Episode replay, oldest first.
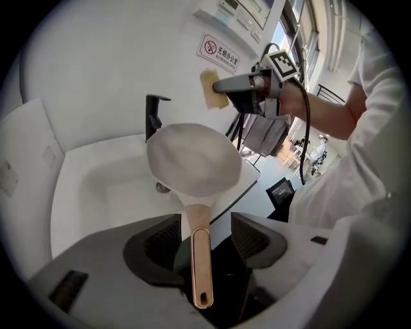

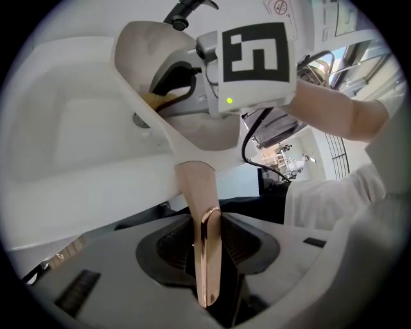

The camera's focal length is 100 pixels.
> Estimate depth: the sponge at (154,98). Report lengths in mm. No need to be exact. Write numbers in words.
One hundred twenty-one millimetres
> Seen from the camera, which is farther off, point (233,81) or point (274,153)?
Point (274,153)
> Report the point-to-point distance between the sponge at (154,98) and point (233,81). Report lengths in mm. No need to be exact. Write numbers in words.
One hundred twenty-one millimetres
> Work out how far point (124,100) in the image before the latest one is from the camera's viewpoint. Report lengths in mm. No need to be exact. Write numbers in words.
Two hundred fifty millimetres
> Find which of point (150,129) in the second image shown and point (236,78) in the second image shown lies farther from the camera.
Point (150,129) in the second image shown
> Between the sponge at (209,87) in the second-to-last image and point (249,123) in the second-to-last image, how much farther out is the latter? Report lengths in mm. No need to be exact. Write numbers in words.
Six hundred six millimetres
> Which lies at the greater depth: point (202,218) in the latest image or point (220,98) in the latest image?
Point (202,218) in the latest image
